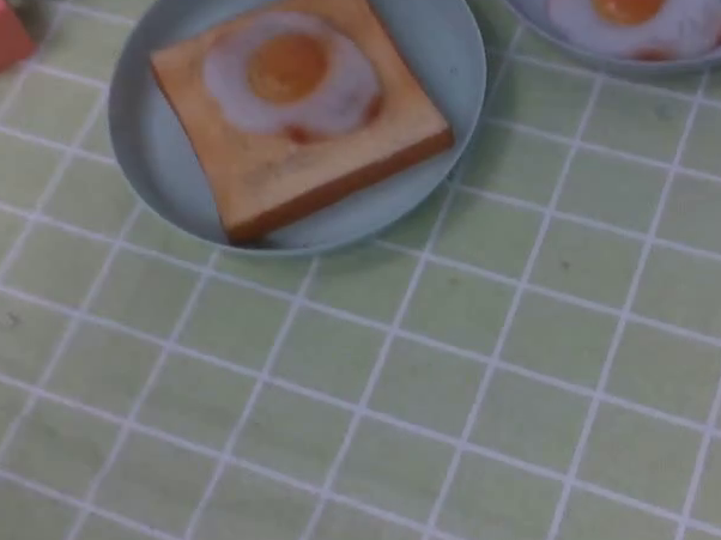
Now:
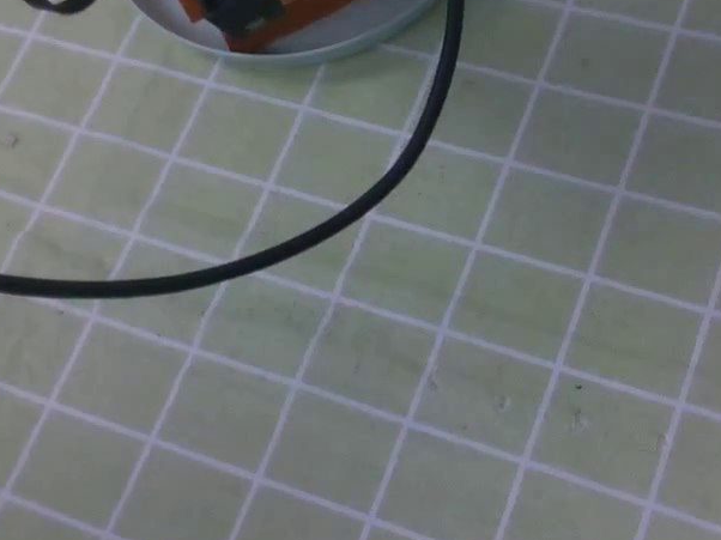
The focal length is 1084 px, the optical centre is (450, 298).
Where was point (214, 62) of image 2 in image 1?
[212, 252]
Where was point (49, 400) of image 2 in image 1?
out of view
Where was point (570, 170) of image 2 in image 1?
[552, 373]
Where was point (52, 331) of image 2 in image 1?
[46, 519]
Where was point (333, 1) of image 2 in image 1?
[328, 199]
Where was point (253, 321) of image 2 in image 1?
[244, 515]
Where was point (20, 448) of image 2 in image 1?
out of view
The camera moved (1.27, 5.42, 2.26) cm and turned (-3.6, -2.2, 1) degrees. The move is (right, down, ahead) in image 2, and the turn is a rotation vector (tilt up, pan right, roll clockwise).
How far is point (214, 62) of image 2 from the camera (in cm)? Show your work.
Match in image 1: (212, 252)
Lens distortion: small
Corrected for the turn = (212, 252) rotated by (3.6, 2.2, -1) degrees = (253, 188)
Shift in y = 188 - 62 = 126 px
Pixels from centre = 188 - 298 = -110 px
Depth = (focal length * move down - pixels from centre * move ahead) / shift = (1084 * 5.42 - (-110) * 2.26) / 126 = (5875.28 - (-248.6)) / 126 = 6123.88 / 126 = 48.6 cm
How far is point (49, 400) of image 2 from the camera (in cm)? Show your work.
Match in image 1: out of view, so can't triangulate
Estimated depth: about 44.5 cm
